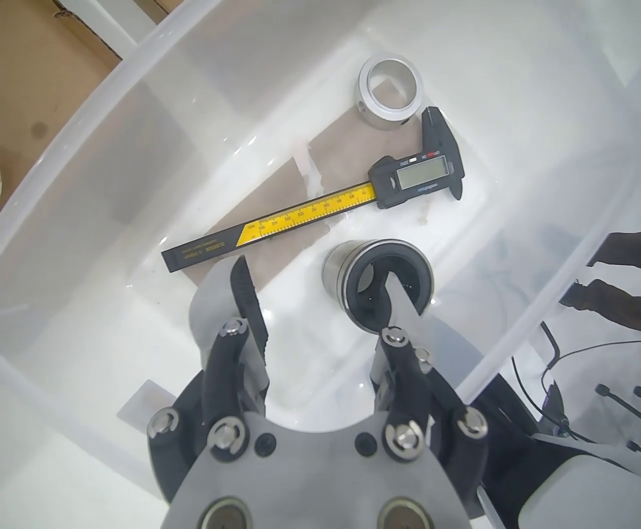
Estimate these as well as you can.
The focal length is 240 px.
Out of the surface at column 526, row 175 and the surface at column 154, row 265, the one further from the camera is the surface at column 526, row 175.
Between the surface at column 291, row 407 and the surface at column 262, row 110, the greater distance from the camera belongs to the surface at column 291, row 407.
The scene depth at the surface at column 399, row 142 is 7.4 inches.
In this image, the depth of the surface at column 517, row 121 is roughly 7.8 inches.
Looking through the camera, the surface at column 420, row 148 is about 7.5 inches away.
